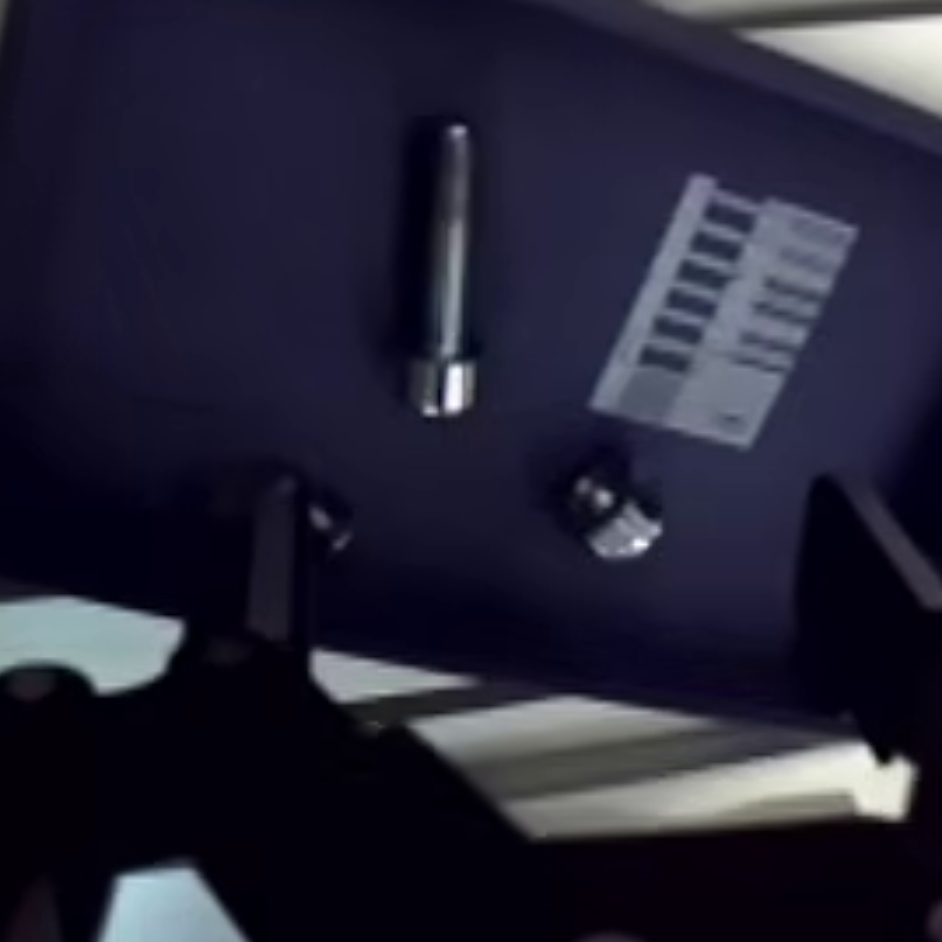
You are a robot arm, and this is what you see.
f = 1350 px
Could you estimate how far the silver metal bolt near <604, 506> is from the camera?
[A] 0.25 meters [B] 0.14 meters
A
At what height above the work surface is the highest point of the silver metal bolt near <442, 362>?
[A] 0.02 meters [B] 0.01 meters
A
